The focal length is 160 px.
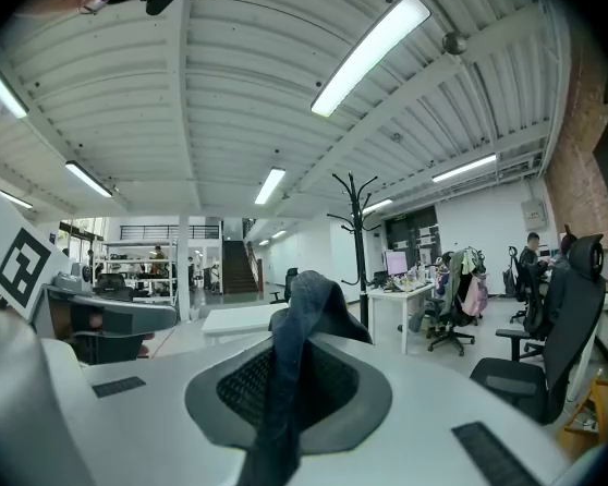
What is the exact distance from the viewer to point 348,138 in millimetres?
2063

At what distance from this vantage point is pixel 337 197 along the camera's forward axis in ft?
13.642

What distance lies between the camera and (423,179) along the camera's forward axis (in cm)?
296.0

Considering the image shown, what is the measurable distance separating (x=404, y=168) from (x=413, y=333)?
300.3 cm

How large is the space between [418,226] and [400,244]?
2.634 feet

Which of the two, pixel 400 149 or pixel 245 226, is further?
pixel 245 226

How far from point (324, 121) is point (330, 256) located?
3229 millimetres

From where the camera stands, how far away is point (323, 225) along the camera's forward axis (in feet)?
15.419

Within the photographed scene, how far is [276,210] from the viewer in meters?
4.618

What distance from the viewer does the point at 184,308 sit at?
3.251 metres

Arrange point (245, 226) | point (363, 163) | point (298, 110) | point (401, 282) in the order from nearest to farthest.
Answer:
point (298, 110) < point (401, 282) < point (363, 163) < point (245, 226)

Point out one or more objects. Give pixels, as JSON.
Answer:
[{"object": "cap", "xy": [317, 294]}]

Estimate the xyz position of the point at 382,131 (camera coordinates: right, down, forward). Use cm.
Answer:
(112.2, -158.3, 199.2)

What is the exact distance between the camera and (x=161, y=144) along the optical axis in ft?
5.461

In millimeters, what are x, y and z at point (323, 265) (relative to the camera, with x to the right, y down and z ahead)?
(552, 640, 4685)

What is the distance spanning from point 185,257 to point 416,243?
250.74 inches

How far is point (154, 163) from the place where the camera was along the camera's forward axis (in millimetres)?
1974

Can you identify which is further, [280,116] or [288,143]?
[288,143]
